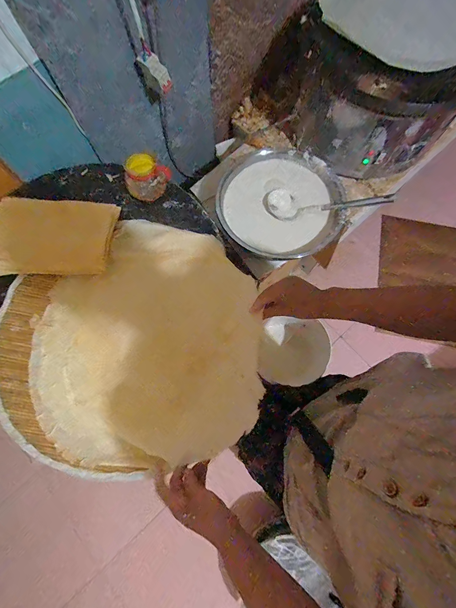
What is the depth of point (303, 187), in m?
0.800
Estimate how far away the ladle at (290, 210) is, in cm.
80.6
